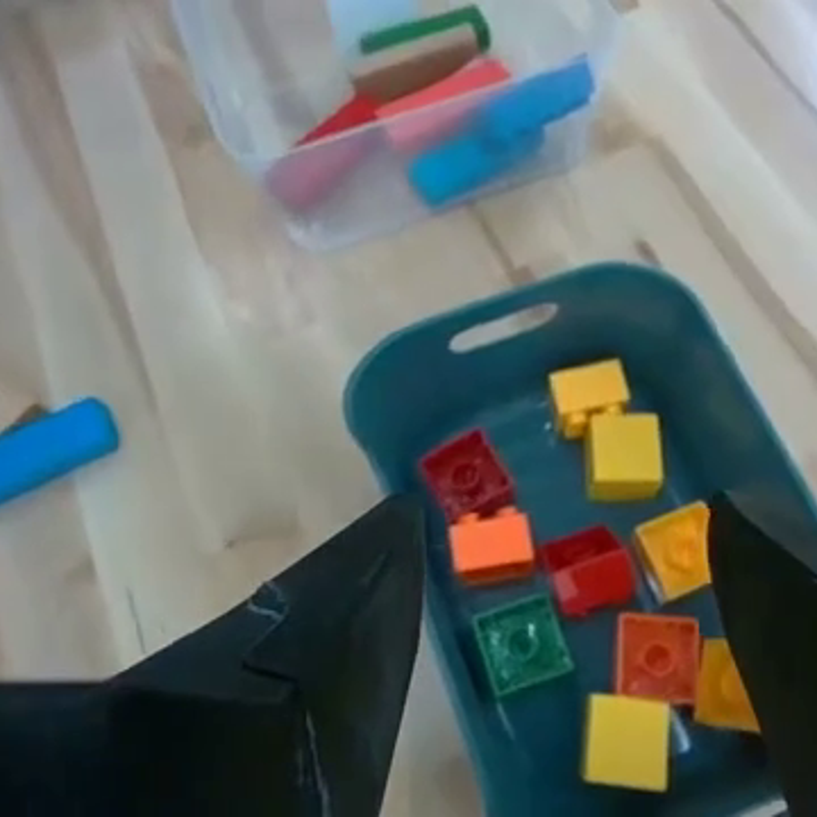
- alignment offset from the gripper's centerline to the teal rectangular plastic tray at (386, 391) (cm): left 6.1, down 4.3
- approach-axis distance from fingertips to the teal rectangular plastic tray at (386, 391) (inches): 7.1
